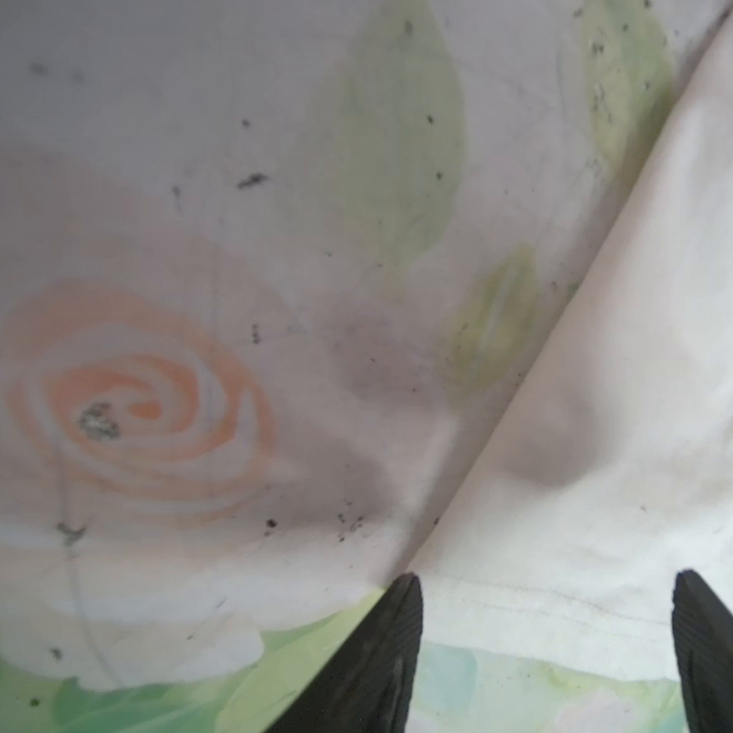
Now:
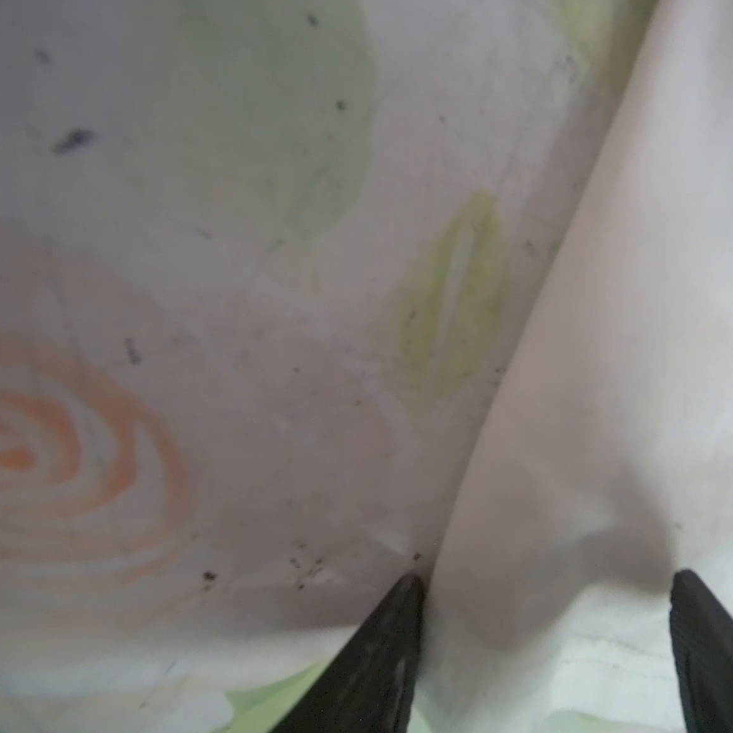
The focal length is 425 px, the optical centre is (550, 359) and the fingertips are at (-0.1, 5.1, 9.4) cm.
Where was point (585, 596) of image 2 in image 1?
[566, 561]
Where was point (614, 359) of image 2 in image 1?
[606, 373]
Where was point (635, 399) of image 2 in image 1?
[618, 406]
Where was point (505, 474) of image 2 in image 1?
[514, 455]
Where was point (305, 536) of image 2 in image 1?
[353, 495]
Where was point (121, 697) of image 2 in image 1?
[174, 628]
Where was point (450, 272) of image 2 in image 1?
[496, 298]
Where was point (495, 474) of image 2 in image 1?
[505, 456]
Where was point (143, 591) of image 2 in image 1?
[216, 532]
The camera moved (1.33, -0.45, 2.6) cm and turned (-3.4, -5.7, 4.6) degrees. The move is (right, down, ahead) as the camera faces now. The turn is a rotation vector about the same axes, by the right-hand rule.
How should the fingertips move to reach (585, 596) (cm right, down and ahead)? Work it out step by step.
Same point in image 1: (566, 561)
Lens distortion: small
Without the rotation = (566, 561) rotated by (3.4, 5.7, -4.6) degrees = (623, 529)
Parallax in y = 529 - 596 = -67 px
Pixels from centre = 529 - 359 = 170 px
Depth = (focal length * move down - pixels from centre * move ahead) / parallax = (425 * (-0.45) - 170 * 2.6) / (-67) = (-191.25 - 442) / (-67) = -633.25 / (-67) = 9.5 cm
Right of the camera ~ 0.8 cm
Down from the camera ~ 4.9 cm
From the fingertips = (right, down, depth) - fingertips = (0.8, 4.9, 9.5) - (-0.1, 5.1, 9.4) = (0.9, -0.2, 0.1) cm
Between the fingers? yes
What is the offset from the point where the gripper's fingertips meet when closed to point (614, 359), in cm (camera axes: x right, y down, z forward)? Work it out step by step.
Same point in image 1: (606, 373)
Lens distortion: small
Without the rotation = (606, 373) rotated by (3.4, 5.7, -4.6) degrees = (650, 341)
Parallax in x = 650 - 614 = 36 px
Pixels from centre = 650 - 550 = 100 px
Depth = (focal length * move right - pixels from centre * move ahead) / parallax = (425 * 1.33 - 100 * 2.6) / 36 = (565.25 - 260) / 36 = 305.25 / 36 = 8.5 cm
Right of the camera = (x - centre x) * depth / focal length = (614 - 550) * 8.5 / 425 = 1.3 cm
Down from the camera = (y - centre y) * depth / focal length = (359 - 359) * 8.5 / 425 = 0.0 cm
From the fingertips = (right, down, depth) - fingertips = (1.3, 0.0, 8.5) - (-0.1, 5.1, 9.4) = (1.4, -5.1, -0.9) cm
Between the fingers? no
